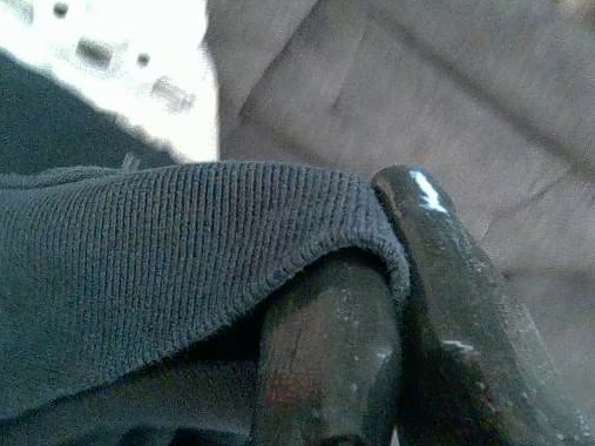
[request] Need to know the nearer one: the spot at (472, 247) or the spot at (383, 141).
a) the spot at (472, 247)
b) the spot at (383, 141)
[reply] a
[request] Pick the nearer of the spot at (424, 65) and the spot at (74, 410).
a) the spot at (424, 65)
b) the spot at (74, 410)
[reply] b
[request] Which has the lower depth value, the spot at (590, 157) or the spot at (188, 255)?
a) the spot at (188, 255)
b) the spot at (590, 157)
[reply] a
[request] Estimate the camera's range to the spot at (11, 195).
a) 47 millimetres
b) 95 millimetres
[reply] b
